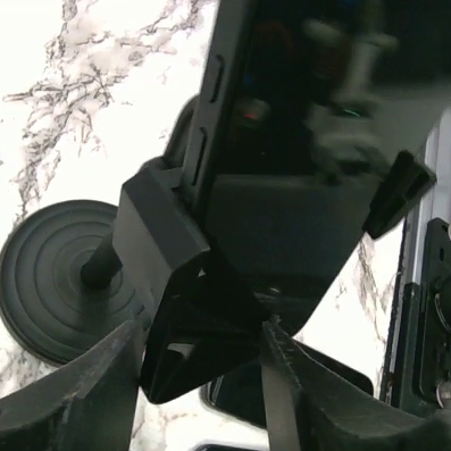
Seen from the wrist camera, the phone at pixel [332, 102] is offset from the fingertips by 3.2cm right.
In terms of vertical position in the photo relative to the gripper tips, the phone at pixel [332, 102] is further up.
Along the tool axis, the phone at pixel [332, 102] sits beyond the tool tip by 1.5cm.
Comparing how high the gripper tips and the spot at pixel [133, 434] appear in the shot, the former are higher.
